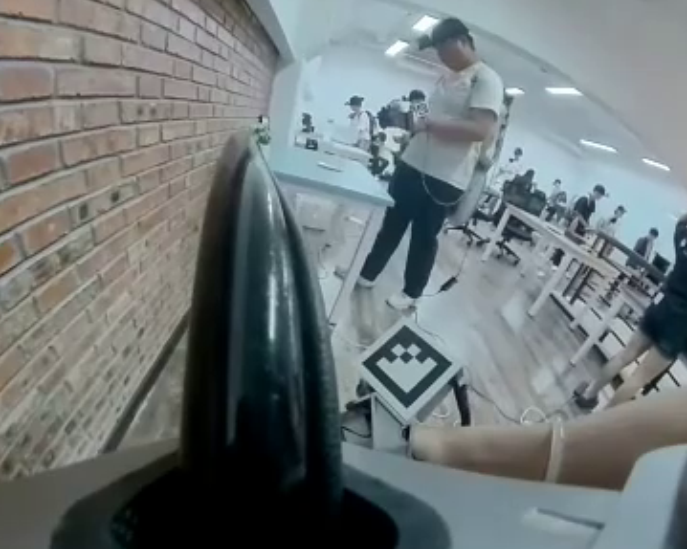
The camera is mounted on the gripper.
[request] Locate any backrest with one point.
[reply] (x=259, y=368)
